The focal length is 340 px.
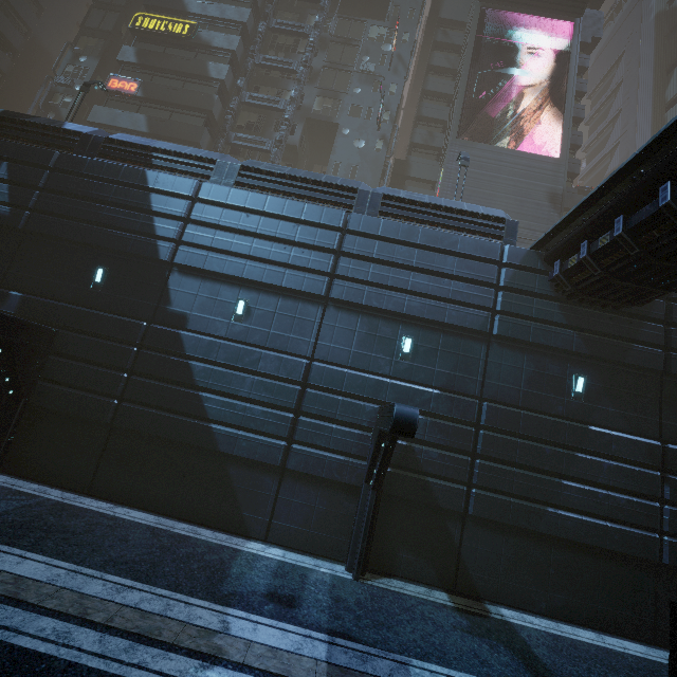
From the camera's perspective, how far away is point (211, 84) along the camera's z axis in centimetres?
2678

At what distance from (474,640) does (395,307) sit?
935 cm

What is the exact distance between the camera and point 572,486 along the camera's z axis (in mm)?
10812

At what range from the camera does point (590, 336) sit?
39.0ft

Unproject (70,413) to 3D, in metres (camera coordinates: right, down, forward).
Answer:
(-9.01, 2.51, 11.38)

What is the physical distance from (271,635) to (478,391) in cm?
891

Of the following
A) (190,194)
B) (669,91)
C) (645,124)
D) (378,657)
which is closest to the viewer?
(378,657)

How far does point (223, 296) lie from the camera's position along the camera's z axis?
41.0 ft

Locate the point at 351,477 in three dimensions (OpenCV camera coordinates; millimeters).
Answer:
(425, 4475, 10891)

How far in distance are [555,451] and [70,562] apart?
13.5 metres

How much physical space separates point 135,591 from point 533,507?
10.9 metres

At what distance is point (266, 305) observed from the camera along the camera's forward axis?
489 inches

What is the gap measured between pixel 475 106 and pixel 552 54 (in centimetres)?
841

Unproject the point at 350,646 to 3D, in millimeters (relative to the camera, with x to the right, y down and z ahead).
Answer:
(244, 6181, 6785)

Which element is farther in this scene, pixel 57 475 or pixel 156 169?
pixel 156 169

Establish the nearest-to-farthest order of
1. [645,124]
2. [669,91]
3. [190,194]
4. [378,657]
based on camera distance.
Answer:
[378,657] < [190,194] < [669,91] < [645,124]

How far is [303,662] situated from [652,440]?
12.4 meters

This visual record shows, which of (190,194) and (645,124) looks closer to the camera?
(190,194)

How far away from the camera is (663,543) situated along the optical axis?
10.5 metres

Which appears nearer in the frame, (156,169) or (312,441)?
(312,441)

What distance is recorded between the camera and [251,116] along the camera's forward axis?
1156 inches

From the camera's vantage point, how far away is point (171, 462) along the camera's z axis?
441 inches

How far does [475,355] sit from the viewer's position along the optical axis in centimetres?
1198
